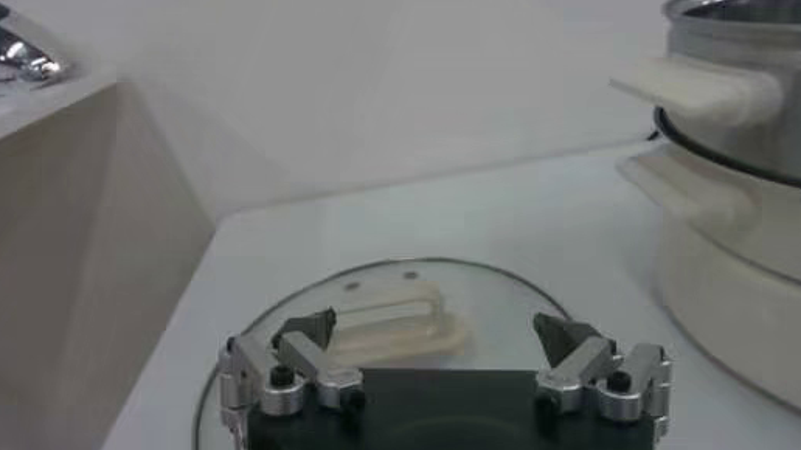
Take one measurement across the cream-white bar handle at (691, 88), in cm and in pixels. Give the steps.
Physical size: about 8.3 cm
Edge pixels: (619, 74), (779, 106)
Size in pixels = sqrt((779 - 619)^2 + (106 - 74)^2) = 163 px
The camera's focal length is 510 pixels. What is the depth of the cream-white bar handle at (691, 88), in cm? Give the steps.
Distance = focal length * physical size / size in pixels = 510 * 8.3 / 163 = 26.0 cm
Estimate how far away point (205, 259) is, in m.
0.565
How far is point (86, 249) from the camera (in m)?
0.684
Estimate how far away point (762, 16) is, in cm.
38.3
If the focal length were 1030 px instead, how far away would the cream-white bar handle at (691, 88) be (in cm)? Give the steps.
Distance = focal length * physical size / size in pixels = 1030 * 8.3 / 163 = 52.4 cm
